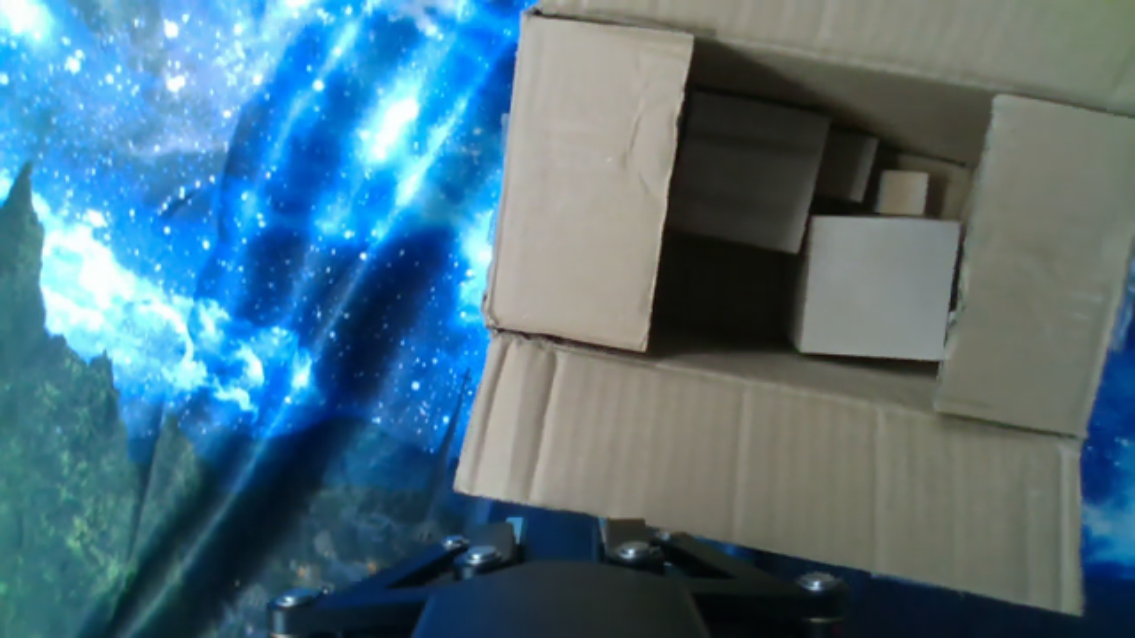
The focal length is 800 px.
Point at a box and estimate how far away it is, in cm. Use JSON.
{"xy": [876, 273], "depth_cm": 33.6}
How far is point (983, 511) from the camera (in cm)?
26.7
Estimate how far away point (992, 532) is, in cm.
26.7
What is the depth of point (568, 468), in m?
0.266
